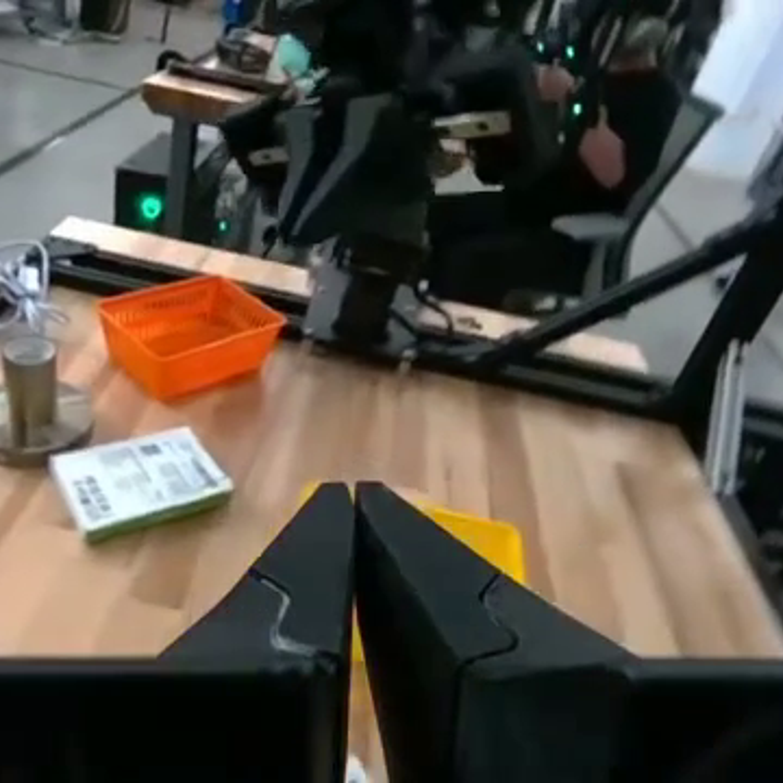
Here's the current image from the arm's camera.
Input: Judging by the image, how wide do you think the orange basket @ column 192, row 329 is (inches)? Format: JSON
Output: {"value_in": 6.8}
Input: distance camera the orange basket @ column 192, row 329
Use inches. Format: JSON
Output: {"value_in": 30.1}
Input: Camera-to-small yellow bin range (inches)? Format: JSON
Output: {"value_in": 20.3}
